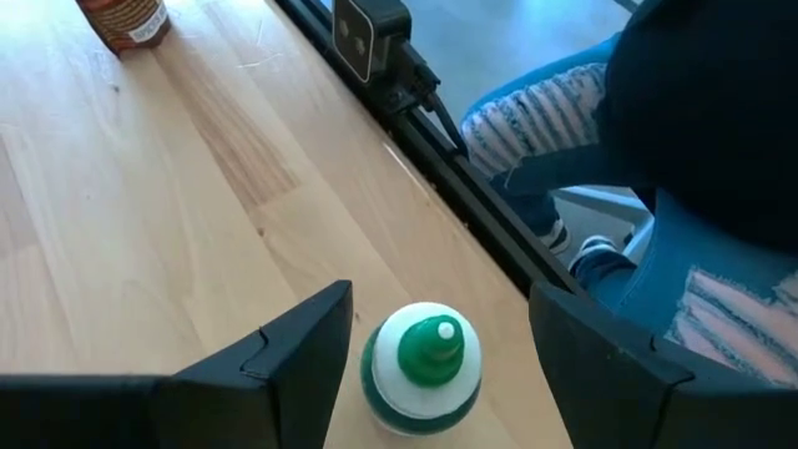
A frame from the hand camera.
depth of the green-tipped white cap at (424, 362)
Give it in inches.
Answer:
3.6in
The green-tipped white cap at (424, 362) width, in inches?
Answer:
0.6in
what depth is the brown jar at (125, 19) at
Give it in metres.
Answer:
0.251m
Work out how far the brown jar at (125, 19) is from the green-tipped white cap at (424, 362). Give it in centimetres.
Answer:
29.0cm
